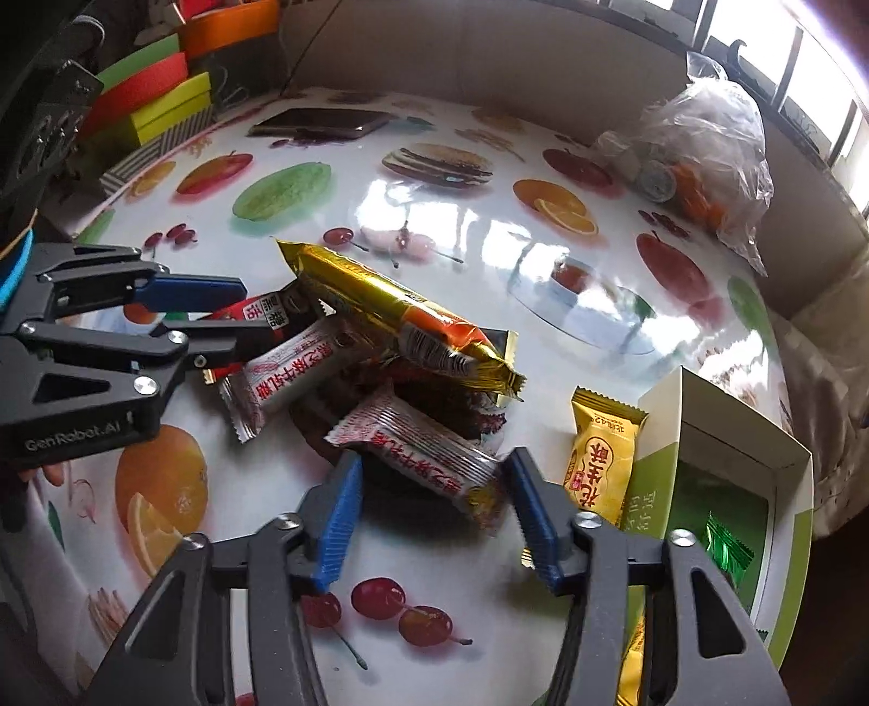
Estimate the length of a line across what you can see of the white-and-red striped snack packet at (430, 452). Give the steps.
Physical span ≈ 6.4 cm
Edge pixels: (352, 409), (504, 493)
Span in pixels = √((504 − 352)² + (493 − 409)²) = 174 px
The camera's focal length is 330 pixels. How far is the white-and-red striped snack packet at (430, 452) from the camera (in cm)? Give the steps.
Depth = focal length × physical span ÷ span in pixels = 330 × 6.4 ÷ 174 = 12.1 cm
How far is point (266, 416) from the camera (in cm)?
12.1
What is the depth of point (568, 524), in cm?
7.2
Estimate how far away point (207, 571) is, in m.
0.054
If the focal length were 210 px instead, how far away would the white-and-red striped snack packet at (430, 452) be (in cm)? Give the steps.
Depth = focal length × physical span ÷ span in pixels = 210 × 6.4 ÷ 174 = 7.7 cm
